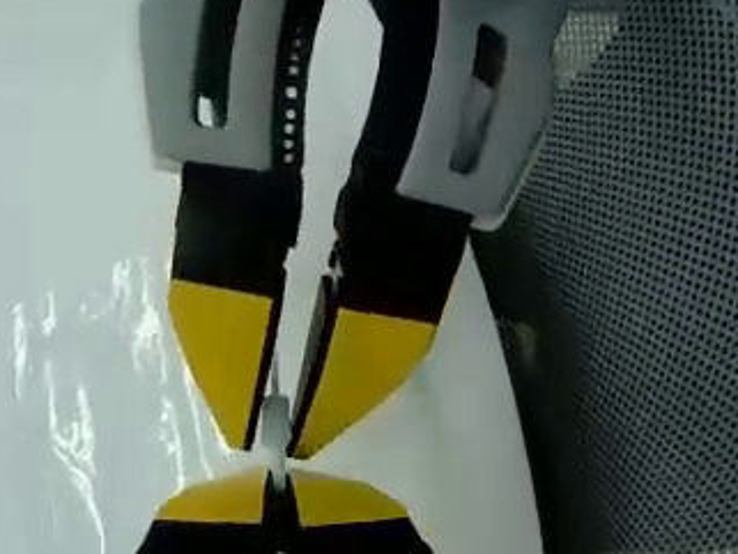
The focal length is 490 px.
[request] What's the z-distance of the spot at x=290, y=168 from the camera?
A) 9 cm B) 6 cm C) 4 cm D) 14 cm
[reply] A) 9 cm
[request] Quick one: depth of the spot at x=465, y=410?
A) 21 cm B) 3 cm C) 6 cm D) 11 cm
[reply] A) 21 cm
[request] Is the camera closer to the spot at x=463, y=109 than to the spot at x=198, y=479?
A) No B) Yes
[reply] B) Yes
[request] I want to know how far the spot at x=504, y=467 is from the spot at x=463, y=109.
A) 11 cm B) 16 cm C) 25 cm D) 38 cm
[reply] B) 16 cm
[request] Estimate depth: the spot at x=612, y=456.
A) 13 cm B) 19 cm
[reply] B) 19 cm
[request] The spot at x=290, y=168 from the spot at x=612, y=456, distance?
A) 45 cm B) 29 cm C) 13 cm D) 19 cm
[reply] D) 19 cm
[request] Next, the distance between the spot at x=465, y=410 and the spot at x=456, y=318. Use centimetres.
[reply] 4 cm
